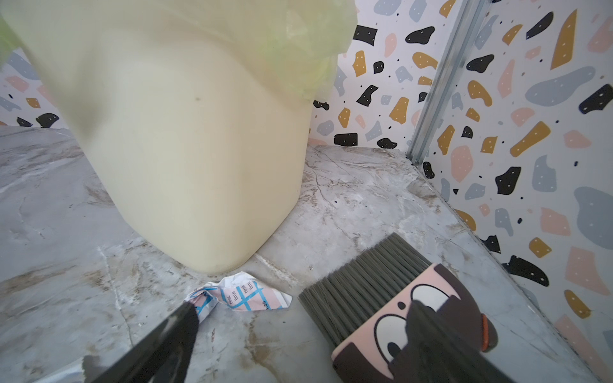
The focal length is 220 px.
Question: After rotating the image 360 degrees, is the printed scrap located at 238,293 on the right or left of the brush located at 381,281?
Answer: left

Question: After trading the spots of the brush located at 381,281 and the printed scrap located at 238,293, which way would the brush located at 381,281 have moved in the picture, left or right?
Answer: left

